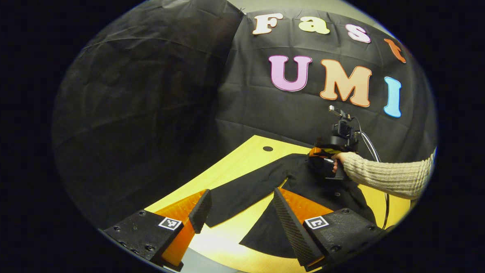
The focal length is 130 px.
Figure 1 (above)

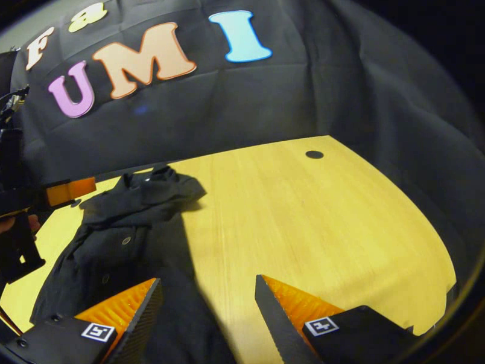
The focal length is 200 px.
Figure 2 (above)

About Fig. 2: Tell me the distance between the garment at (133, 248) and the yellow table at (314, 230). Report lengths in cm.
31.5
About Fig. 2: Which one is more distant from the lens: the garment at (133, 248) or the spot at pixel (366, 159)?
spot at pixel (366, 159)
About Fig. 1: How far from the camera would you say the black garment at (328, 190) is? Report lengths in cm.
30.5
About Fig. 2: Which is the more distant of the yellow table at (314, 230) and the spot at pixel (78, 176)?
spot at pixel (78, 176)
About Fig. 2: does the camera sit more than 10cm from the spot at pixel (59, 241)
Yes.
